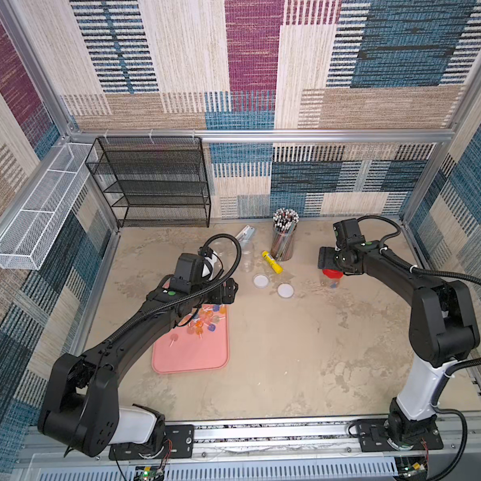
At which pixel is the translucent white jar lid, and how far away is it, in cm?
(261, 281), 104.6 cm
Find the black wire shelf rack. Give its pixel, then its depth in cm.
(147, 181), 112.6 cm
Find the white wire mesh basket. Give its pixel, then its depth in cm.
(23, 245), 71.2 cm
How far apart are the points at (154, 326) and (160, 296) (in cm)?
8.6
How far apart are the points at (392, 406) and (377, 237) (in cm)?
39.0
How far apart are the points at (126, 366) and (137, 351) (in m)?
0.030
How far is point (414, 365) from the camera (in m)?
0.596
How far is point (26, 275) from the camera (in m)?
0.783
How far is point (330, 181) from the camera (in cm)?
115.0
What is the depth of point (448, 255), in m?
1.025
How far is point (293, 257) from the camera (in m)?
1.110
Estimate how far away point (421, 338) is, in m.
0.527
